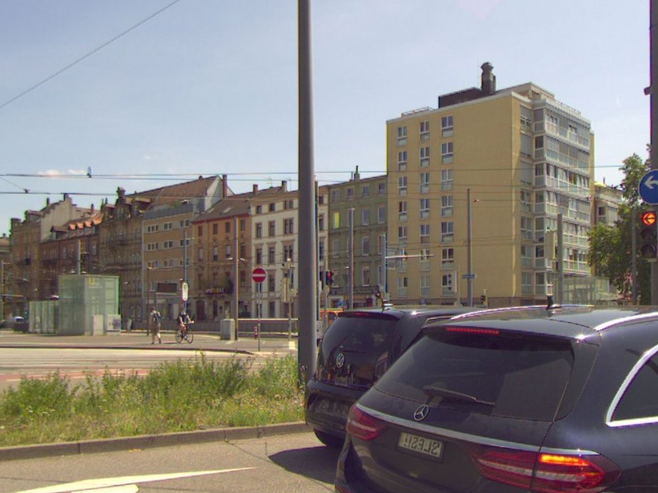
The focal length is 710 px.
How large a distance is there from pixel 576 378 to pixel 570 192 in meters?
79.5

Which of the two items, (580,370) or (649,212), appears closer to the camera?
(580,370)

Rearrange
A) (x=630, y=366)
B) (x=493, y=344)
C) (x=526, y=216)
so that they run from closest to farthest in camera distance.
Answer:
1. (x=630, y=366)
2. (x=493, y=344)
3. (x=526, y=216)

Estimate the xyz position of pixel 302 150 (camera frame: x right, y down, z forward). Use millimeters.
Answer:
(-390, -1369, 10710)

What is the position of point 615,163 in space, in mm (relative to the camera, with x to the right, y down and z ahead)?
(29122, -8102, 72635)

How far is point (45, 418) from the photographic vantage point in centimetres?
786

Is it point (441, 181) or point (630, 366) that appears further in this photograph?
point (441, 181)

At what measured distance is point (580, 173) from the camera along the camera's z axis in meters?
80.4

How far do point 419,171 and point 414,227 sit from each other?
233 inches

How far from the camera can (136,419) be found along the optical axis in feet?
24.8

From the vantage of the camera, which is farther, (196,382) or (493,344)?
(196,382)

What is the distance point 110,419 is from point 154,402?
0.56 metres

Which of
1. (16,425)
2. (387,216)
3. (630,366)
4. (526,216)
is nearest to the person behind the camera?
(630,366)

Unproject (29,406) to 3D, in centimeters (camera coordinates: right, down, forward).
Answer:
(-361, 185, 844)

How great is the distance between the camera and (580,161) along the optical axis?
80.5 meters

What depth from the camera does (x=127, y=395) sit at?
9.90 m

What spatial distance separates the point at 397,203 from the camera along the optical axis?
80.2 metres

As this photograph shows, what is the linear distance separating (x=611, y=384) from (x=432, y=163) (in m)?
75.0

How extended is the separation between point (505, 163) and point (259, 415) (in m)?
66.0

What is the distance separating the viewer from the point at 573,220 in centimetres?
7845

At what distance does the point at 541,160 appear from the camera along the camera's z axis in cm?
7334

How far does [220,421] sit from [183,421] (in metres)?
0.40

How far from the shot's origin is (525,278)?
7259 cm
